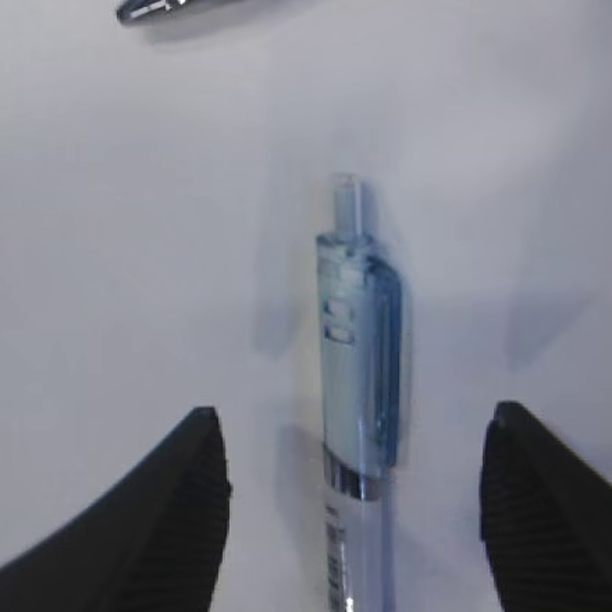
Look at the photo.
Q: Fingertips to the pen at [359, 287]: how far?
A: It measures 1.0 in.
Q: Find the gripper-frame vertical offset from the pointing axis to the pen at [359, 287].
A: You'd move 0.8 in up.
